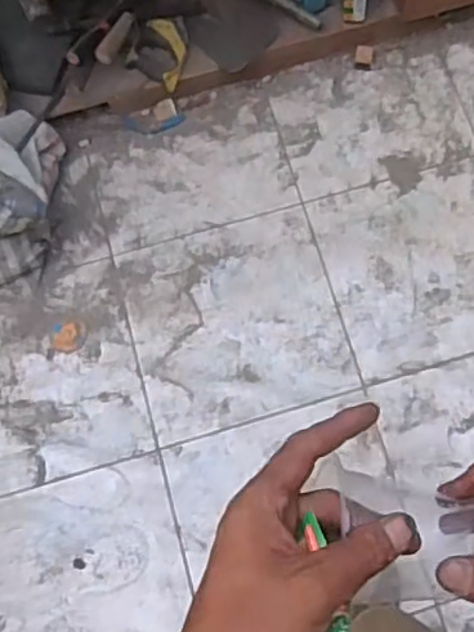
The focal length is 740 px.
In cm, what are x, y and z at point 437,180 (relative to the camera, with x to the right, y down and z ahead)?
(41.4, -28.0, 149.5)

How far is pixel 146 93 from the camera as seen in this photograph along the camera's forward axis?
5.066 feet

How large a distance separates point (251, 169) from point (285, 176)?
7.9 cm

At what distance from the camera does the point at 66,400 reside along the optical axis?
1.421 m

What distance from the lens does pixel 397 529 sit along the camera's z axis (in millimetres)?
375

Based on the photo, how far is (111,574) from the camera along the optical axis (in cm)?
132.9

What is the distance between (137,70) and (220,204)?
32.3 cm

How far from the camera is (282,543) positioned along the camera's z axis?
369 mm

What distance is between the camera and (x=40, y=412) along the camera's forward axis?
4.653ft

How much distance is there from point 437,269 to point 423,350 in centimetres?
16.9

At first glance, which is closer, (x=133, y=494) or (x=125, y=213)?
(x=133, y=494)

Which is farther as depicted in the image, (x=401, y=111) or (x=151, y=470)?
(x=401, y=111)

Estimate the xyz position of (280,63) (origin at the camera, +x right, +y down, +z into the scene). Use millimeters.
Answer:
(93, -544, 1579)

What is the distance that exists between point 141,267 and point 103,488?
42.2cm

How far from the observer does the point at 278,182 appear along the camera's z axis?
1532 mm

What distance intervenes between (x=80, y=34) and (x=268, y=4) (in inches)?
15.25

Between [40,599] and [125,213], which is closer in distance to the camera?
[40,599]

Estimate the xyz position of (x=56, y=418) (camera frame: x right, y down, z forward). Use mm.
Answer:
(-332, 189, 1414)

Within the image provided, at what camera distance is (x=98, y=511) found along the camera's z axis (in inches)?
53.59

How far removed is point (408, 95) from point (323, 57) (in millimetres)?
206

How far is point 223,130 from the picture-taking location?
1564mm
